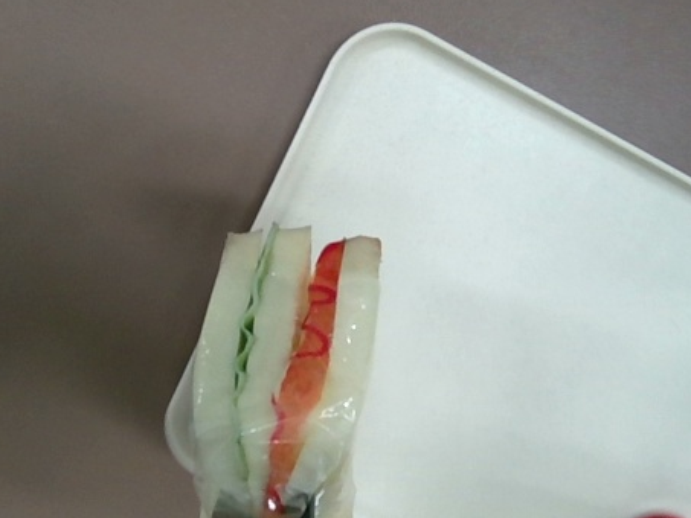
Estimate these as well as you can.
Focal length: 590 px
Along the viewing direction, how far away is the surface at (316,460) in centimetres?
13.4 cm
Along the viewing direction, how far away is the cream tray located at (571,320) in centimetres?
31.7 cm
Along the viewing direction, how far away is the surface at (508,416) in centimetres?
32.9 cm
